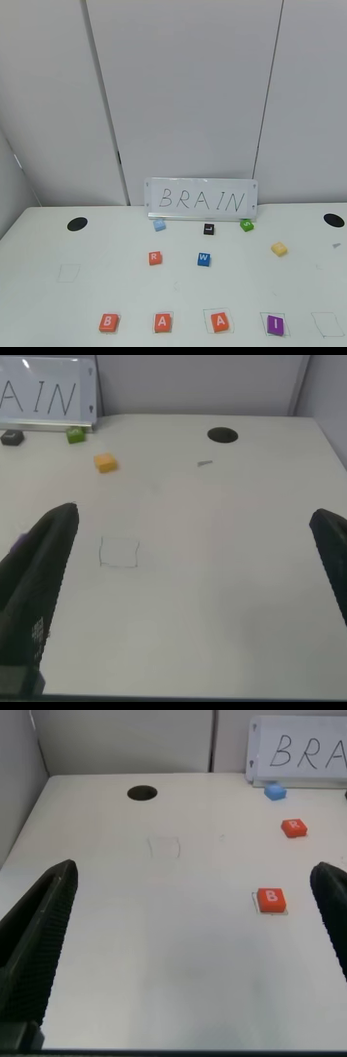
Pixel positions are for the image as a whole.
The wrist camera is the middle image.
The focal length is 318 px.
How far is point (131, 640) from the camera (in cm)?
32.2
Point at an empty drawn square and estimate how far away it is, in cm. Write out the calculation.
Location: (119, 550)
Edges: (99, 551), (136, 553)
Span in pixels = sqrt((136 - 99)^2 + (553 - 551)^2) = 37 px
Real span ≈ 4.8 cm
Depth = focal length * real span / span in pixels = 318 * 4.8 / 37 = 41.3 cm
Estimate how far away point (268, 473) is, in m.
0.527
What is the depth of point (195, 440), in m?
0.595
